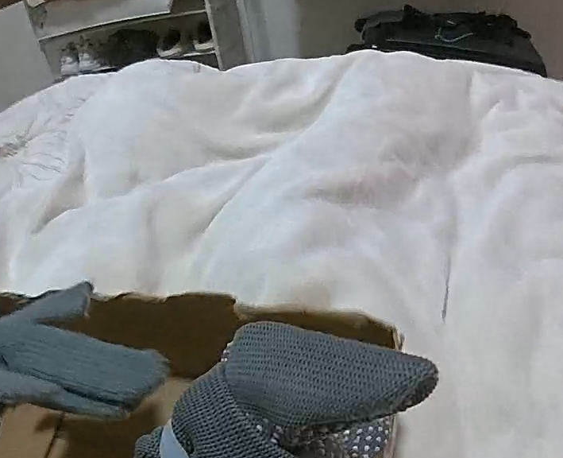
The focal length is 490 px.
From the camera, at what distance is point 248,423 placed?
3.58 inches

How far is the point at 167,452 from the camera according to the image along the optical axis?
0.326 ft

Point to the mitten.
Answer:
(28, 361)

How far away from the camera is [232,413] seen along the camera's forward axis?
0.306ft

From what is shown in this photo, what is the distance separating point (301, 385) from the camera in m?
0.092

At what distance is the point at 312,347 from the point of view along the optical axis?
10.0 cm

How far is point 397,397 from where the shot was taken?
9.0 centimetres

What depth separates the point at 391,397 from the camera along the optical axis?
8.9 centimetres
